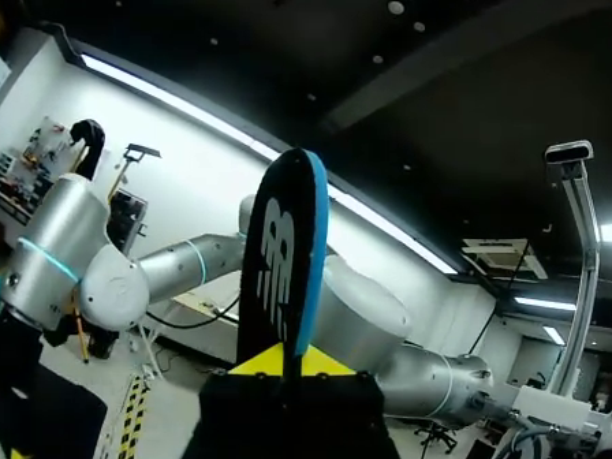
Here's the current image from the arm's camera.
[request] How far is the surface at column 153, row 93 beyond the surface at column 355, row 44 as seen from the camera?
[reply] Around 1.9 ft.
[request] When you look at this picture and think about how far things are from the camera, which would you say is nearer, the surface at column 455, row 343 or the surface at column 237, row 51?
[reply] The surface at column 237, row 51.
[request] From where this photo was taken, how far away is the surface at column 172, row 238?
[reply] Around 9.3 ft.
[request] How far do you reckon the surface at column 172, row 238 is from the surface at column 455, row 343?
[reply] Around 14.2 ft.
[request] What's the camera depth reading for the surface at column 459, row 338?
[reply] Around 12.8 ft.
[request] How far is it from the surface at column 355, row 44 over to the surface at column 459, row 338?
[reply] Around 14.0 ft.
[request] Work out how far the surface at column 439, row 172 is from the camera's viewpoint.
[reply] Around 10.3 ft.
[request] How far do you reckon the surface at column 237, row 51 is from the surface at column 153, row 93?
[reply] Around 3.4 ft.
